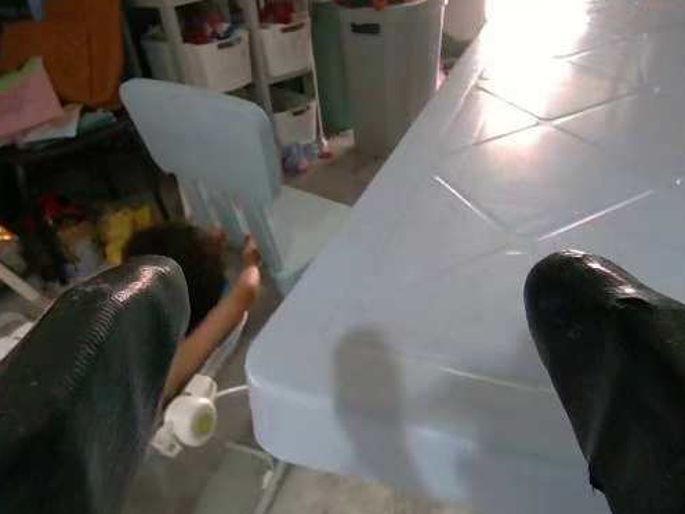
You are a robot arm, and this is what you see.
Would you say the spot at (x=325, y=253) is behind the spot at (x=68, y=353), depth-wise, from the camera's view? Write 1 for yes and 0 for no.
1

Depth estimate for the spot at (x=452, y=259), please.
approx. 0.275 m

Of the spot at (x=398, y=368) and the spot at (x=670, y=62), is the latter farther from the camera? Write 1 for yes and 0 for no.
1

From this vantage point, how far off is the spot at (x=503, y=207)?
approx. 0.311 m

i need the depth for the spot at (x=403, y=395)
approx. 0.206 m

